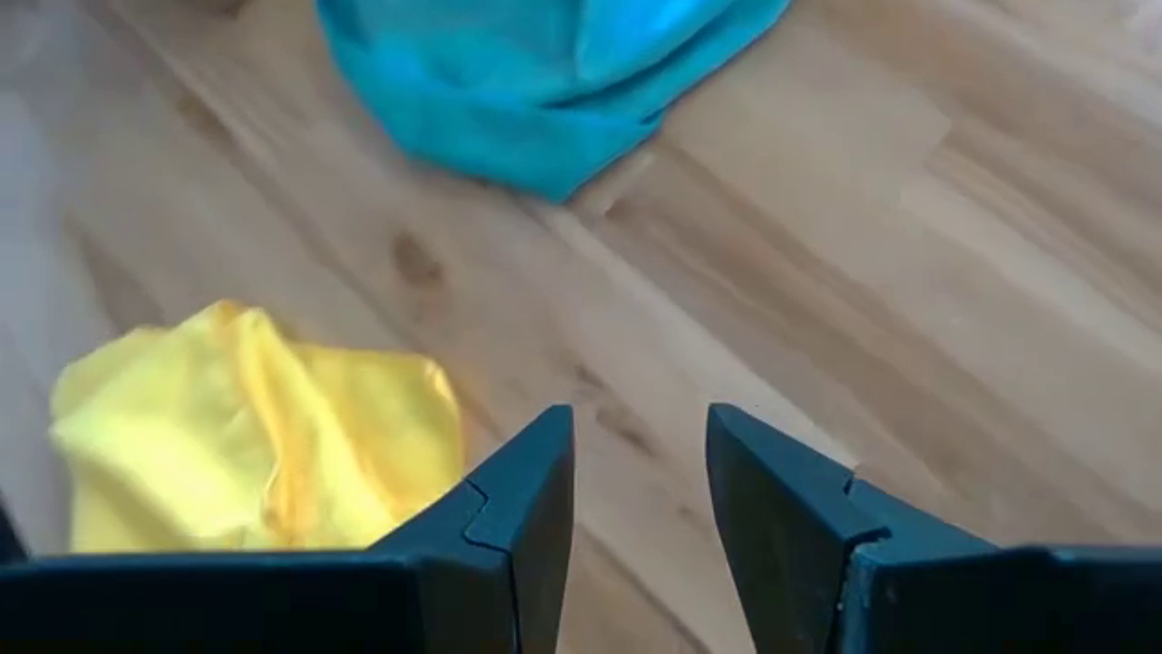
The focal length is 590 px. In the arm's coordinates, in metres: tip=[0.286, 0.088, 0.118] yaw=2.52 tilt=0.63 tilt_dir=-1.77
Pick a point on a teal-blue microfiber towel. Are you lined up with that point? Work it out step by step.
Teal-blue microfiber towel: at (518, 89)
Where the gripper would land if it went straight down: (715, 440)
Error right in the picture ≈ -0.080 m
Error up in the picture ≈ 0.157 m
Picture right, in the arm's axes = (cos(yaw), sin(yaw)) = (cos(2.52), sin(2.52)) = (-0.813, 0.582)
Picture up, in the arm's axes = (-sin(yaw), cos(yaw)) = (-0.582, -0.813)
Move = error right * picture right + error up * picture up = -0.080 * (-0.813, 0.582) + 0.157 * (-0.582, -0.813) = (-0.026, -0.174) m
Goal = tip + move = (0.286, 0.088) + (-0.026, -0.174) = (0.260, -0.086) m
Length of the move = sqrt((-0.026)^2 + (-0.174)^2) = 0.176 m
Lined up (within 0.02 m)? 0.176 >= 0.02, so no
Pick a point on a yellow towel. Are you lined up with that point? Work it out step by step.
Yellow towel: at (247, 442)
Where the gripper would land if it went straight down: (715, 440)
Error right in the picture ≈ -0.192 m
Error up in the picture ≈ -0.002 m
Picture right, in the arm's axes = (cos(yaw), sin(yaw)) = (cos(2.52), sin(2.52)) = (-0.813, 0.582)
Picture up, in the arm's axes = (-sin(yaw), cos(yaw)) = (-0.582, -0.813)
Move = error right * picture right + error up * picture up = -0.192 * (-0.813, 0.582) + (-0.002) * (-0.582, -0.813) = (0.157, -0.110) m
Goal = tip + move = (0.286, 0.088) + (0.157, -0.110) = (0.443, -0.022) m
Length of the move = sqrt(0.157^2 + (-0.110)^2) = 0.192 m
Lined up (within 0.02 m)? 0.192 >= 0.02, so no
